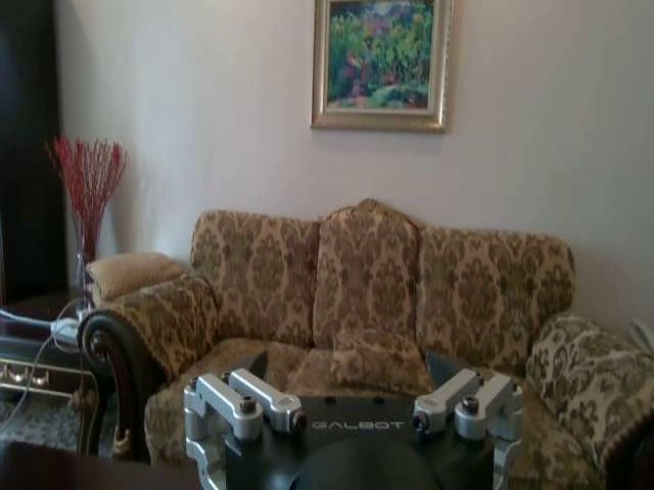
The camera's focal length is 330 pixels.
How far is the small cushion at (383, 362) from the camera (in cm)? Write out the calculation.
Actual span: about 23.7 cm
Endpoints: (380, 388), (388, 331)
Apparent span = sqrt((388 - 380)^2 + (388 - 331)^2) = 58 px
Distance = focal length * actual span / apparent span = 330 * 23.7 / 58 = 134.8 cm
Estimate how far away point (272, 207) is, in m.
2.148
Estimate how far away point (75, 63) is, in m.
2.254
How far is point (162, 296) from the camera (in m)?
1.567
